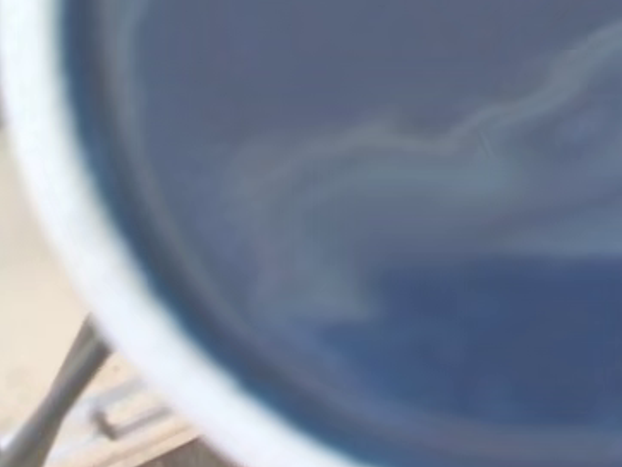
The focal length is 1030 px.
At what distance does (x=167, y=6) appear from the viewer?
9.0cm

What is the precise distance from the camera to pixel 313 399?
8.2cm

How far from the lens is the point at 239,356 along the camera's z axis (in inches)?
3.24

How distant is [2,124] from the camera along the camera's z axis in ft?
1.399

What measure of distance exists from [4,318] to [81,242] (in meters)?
0.384

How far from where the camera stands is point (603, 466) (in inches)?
3.12

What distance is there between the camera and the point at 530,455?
0.264 ft

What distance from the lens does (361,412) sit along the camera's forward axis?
0.271 feet

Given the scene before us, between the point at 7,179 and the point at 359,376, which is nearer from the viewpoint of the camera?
the point at 359,376

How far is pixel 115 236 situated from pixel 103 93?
12 millimetres

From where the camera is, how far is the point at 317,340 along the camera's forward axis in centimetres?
8.6

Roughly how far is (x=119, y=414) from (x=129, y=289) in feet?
1.314

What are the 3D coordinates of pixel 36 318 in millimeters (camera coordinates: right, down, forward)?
(-117, 37, 452)

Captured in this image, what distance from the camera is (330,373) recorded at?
0.276 ft

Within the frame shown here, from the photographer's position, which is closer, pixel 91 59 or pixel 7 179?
pixel 91 59

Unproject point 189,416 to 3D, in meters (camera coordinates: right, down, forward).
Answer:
(-0.009, 0.014, 0.080)

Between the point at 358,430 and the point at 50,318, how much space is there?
1.283ft

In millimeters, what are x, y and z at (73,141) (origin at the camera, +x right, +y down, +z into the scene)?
(-19, -7, 83)

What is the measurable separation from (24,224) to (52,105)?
0.376 meters
